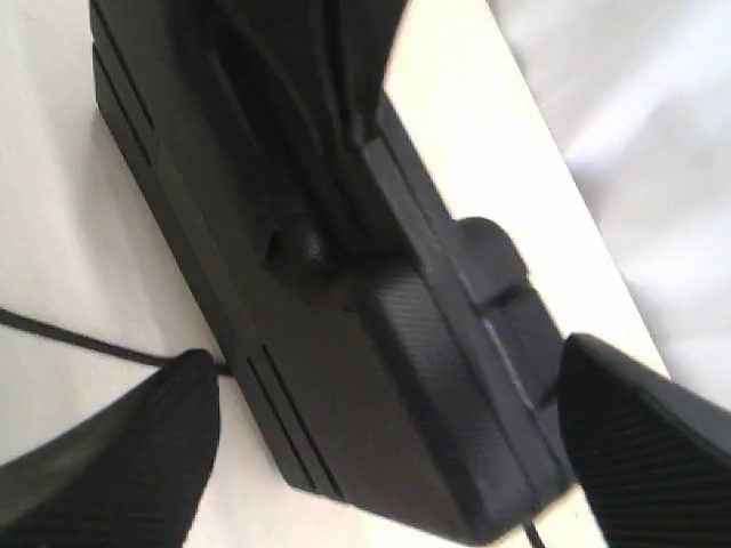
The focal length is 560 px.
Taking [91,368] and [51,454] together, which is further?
[91,368]

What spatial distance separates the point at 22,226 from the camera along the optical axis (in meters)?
0.307

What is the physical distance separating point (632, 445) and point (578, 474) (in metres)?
0.021

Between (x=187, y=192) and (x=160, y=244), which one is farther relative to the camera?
(x=160, y=244)

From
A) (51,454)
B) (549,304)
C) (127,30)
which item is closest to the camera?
(51,454)

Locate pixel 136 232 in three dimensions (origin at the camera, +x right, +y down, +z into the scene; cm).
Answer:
(-13.5, -1.2, 33.5)

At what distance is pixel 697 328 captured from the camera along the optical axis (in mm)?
484

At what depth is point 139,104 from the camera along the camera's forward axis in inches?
10.68

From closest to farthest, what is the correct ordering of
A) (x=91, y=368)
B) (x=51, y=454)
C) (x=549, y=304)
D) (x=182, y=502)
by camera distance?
1. (x=51, y=454)
2. (x=182, y=502)
3. (x=91, y=368)
4. (x=549, y=304)

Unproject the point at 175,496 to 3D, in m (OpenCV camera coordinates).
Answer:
(-0.031, 0.040, 0.093)

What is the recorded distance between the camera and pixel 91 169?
33.3cm

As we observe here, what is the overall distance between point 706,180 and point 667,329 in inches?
5.52

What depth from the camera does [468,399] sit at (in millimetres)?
156

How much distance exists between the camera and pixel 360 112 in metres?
0.157

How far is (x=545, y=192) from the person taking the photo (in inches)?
20.65

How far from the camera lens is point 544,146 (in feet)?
1.782

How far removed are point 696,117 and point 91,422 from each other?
0.480 m

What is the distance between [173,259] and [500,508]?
0.250m

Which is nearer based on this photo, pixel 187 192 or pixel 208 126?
pixel 208 126

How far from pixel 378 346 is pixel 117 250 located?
0.222 m

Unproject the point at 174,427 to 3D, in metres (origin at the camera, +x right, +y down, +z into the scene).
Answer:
(-0.031, 0.028, 0.092)

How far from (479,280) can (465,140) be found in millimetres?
349

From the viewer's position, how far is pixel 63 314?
1.001 ft
